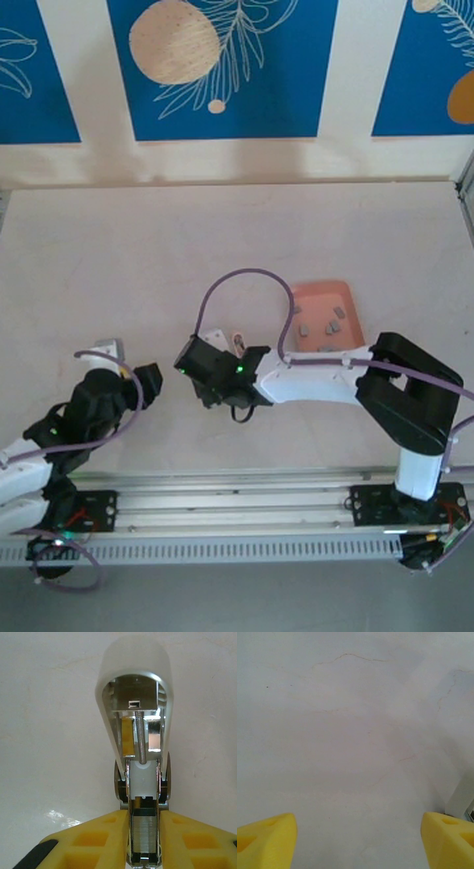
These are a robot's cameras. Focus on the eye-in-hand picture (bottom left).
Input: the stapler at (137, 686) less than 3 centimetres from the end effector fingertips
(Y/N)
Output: N
